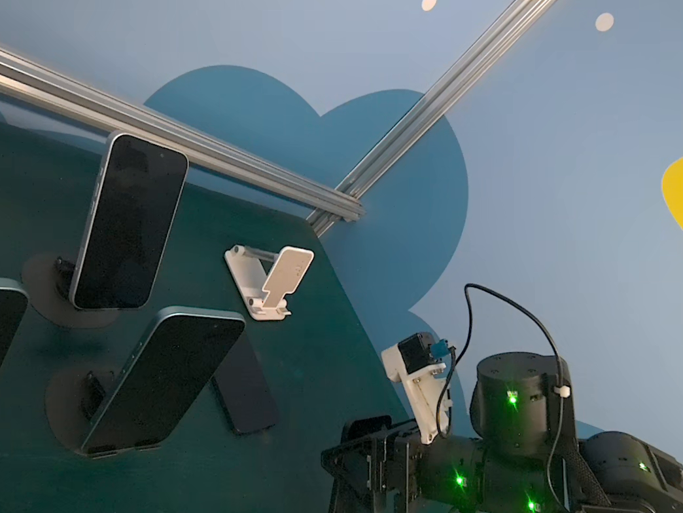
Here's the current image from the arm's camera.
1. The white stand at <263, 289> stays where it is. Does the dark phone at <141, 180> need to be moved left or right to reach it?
Right.
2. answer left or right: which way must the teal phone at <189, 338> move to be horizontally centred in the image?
Right.
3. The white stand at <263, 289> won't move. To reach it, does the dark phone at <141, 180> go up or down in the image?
Down.
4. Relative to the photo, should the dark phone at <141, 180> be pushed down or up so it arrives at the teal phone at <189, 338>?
Down.
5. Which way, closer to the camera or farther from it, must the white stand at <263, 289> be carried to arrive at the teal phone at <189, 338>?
Closer.
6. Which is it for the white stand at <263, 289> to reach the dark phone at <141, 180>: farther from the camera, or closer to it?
Closer.
